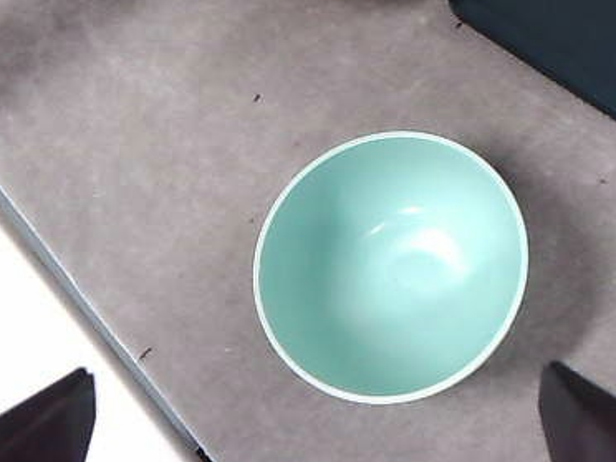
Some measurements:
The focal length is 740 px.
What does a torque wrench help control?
How tightly a bolt is turned

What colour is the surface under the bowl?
The surface is a mottled grey-brown.

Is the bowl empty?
Yes, the bowl is empty.

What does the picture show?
An empty, light mint-green bowl sits on a mottled grey-brown surface, with dark gripper tips at the lower corners.

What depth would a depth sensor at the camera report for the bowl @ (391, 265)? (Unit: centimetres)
37.1 cm.

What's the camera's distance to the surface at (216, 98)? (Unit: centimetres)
44.8 cm.

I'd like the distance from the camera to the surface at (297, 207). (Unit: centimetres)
35.8 cm.

